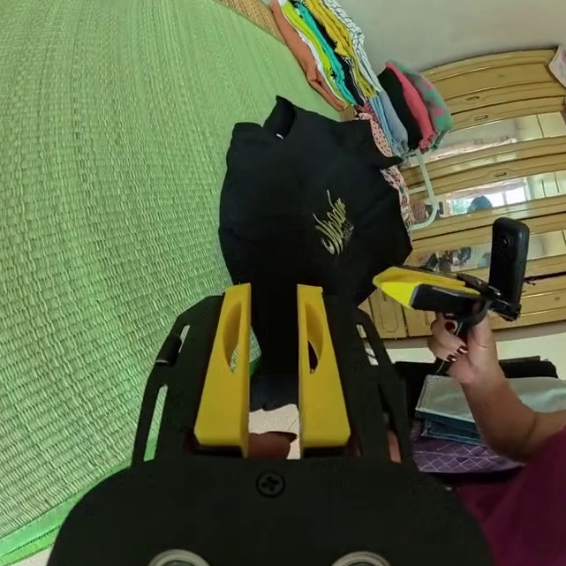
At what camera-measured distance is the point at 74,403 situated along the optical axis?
158 millimetres

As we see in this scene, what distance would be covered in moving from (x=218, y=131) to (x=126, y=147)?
0.592 ft

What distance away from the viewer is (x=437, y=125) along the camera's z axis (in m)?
1.186

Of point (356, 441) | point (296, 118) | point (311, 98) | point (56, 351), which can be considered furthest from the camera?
point (311, 98)

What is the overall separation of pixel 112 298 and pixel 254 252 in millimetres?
207

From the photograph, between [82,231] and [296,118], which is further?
[296,118]

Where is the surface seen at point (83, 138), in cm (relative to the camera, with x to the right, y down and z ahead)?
(-22.3, -17.0, 19.7)

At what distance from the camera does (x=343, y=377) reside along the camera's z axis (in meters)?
0.076

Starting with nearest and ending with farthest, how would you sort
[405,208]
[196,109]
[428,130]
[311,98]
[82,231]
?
[82,231], [196,109], [311,98], [405,208], [428,130]

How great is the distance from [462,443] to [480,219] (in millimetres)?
1728

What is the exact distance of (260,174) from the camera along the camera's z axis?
15.69 inches

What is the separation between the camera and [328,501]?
0.134 feet

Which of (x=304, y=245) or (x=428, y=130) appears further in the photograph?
(x=428, y=130)

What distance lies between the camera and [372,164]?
0.794m

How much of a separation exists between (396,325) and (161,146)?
7.903ft

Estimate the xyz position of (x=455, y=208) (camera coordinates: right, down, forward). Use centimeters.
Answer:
(143.0, -62.9, 173.8)

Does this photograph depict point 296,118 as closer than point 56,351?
No

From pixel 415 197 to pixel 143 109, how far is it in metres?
2.009

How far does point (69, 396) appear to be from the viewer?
15.6 centimetres

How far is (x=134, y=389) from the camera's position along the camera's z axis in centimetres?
20.7

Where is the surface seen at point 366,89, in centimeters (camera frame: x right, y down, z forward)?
(36.7, -84.0, 86.0)

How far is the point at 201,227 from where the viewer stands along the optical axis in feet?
1.051

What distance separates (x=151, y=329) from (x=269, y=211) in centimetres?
25.7
